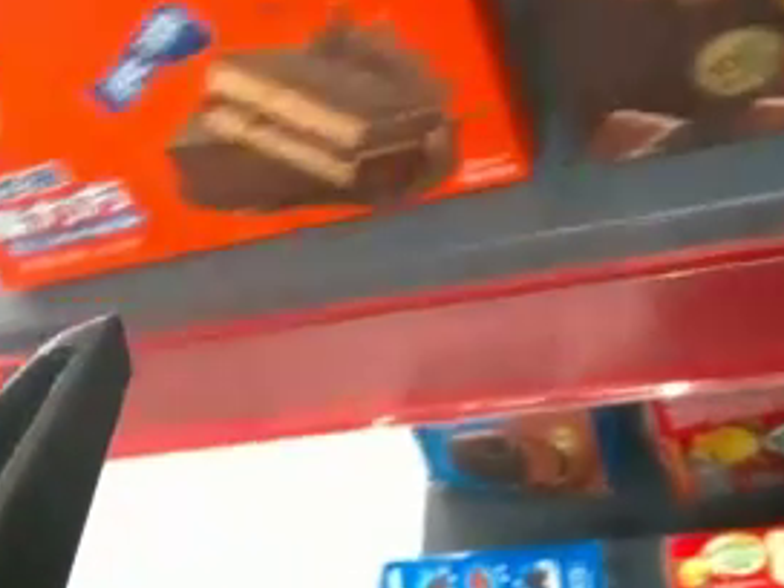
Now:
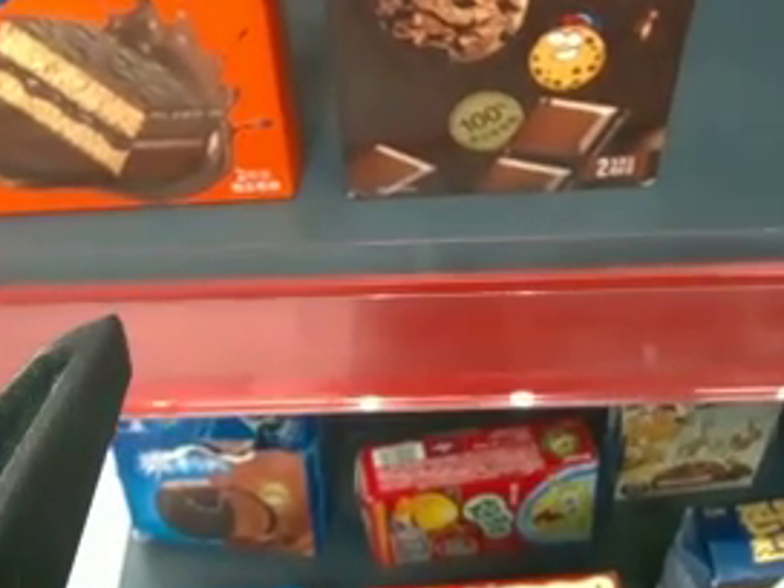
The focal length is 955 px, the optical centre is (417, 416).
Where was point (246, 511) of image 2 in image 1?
[537, 456]
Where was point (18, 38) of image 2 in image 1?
[229, 76]
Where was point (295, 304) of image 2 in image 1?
[541, 298]
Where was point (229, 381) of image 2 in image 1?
[476, 381]
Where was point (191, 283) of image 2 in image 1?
[432, 290]
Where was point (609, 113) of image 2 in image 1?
out of view
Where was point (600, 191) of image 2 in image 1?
out of view
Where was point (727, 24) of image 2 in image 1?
out of view
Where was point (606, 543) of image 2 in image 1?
out of view
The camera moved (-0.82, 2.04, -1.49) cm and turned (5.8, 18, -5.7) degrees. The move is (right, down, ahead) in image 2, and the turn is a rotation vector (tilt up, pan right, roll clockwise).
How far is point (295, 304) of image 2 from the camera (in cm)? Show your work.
In image 1: (541, 298)
Lens distortion: small
Without the rotation = (541, 298) rotated by (-5.8, -18, 5.7) degrees = (245, 393)
Disparity in y = 393 - 304 = 89 px
Pixels from centre = 393 - 416 = -23 px
Depth = (focal length × move down - pixels from centre × move ahead) / disparity = (955 × 2.04 - (-23) × (-1.49)) / 89 = (1948.2 - 34.27) / 89 = 1913.93 / 89 = 21.5 cm
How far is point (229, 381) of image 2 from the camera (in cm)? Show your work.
In image 1: (476, 381)
Lens distortion: small
Without the rotation = (476, 381) rotated by (-5.8, -18, 5.7) degrees = (169, 470)
Disparity in y = 470 - 381 = 89 px
Pixels from centre = 470 - 416 = 54 px
Depth = (focal length × move down - pixels from centre × move ahead) / disparity = (955 × 2.04 - 54 × (-1.49)) / 89 = (1948.2 - (-80.46)) / 89 = 2028.66 / 89 = 22.8 cm
